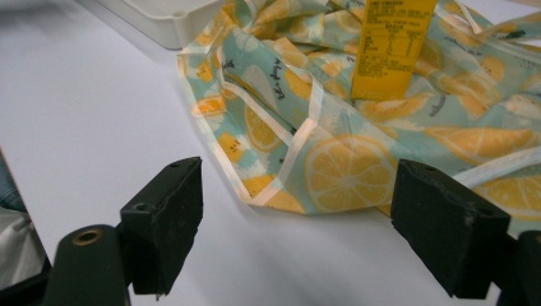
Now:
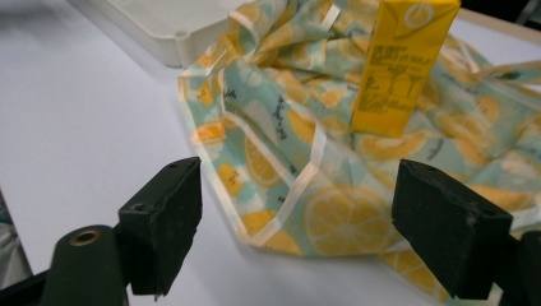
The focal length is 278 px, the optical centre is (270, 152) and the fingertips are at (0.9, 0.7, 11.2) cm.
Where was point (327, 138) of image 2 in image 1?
[324, 92]
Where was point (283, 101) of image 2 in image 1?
[280, 62]
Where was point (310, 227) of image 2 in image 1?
[311, 183]
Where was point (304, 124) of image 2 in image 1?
[301, 82]
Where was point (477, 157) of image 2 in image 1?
[482, 110]
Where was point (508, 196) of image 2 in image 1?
[513, 135]
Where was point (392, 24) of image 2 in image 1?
out of view
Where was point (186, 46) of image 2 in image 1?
[185, 26]
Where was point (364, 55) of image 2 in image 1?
[362, 25]
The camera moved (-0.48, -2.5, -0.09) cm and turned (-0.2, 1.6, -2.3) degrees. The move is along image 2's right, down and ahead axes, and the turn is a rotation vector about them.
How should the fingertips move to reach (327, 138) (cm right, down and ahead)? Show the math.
Same point in image 1: (324, 92)
Lens distortion: small
With the camera's turn undone = (324, 92) rotated by (0.2, -1.6, 2.3) degrees = (318, 93)
Disparity in y = 93 − 138 = -45 px
Pixels from centre = 93 − 152 = -59 px
Depth = (focal length × move down − pixels from centre × move ahead) ÷ disparity = (278 × (-2.5) − (-59) × (-0.09)) ÷ (-45) = (-695 − 5.31) ÷ (-45) = -700.31 ÷ (-45) = 15.6 cm
Right of the camera = (x − centre x) × depth ÷ focal length = (327 − 270) × 15.6 ÷ 278 = 3.2 cm
Down from the camera = (y − centre y) × depth ÷ focal length = (138 − 152) × 15.6 ÷ 278 = -0.8 cm
Offset = (right, down, depth) − fingertips = (3.2, -0.8, 15.6) − (0.9, 0.7, 11.2) = (2.3, -1.5, 4.4) cm
If I closed now, would that point be between the fingertips? no
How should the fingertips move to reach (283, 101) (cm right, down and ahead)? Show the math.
Same point in image 1: (280, 62)
Lens distortion: small
With the camera's turn undone = (280, 62) rotated by (0.2, -1.6, 2.3) degrees = (276, 61)
Disparity in y = 61 − 101 = -40 px
Pixels from centre = 61 − 152 = -91 px
Depth = (focal length × move down − pixels from centre × move ahead) ÷ disparity = (278 × (-2.5) − (-91) × (-0.09)) ÷ (-40) = (-695 − 8.19) ÷ (-40) = -703.19 ÷ (-40) = 17.6 cm
Right of the camera = (x − centre x) × depth ÷ focal length = (283 − 270) × 17.6 ÷ 278 = 0.8 cm
Down from the camera = (y − centre y) × depth ÷ focal length = (101 − 152) × 17.6 ÷ 278 = -3.2 cm
Offset = (right, down, depth) − fingertips = (0.8, -3.2, 17.6) − (0.9, 0.7, 11.2) = (-0.1, -3.9, 6.4) cm
If I closed now, would that point be between the fingertips? no
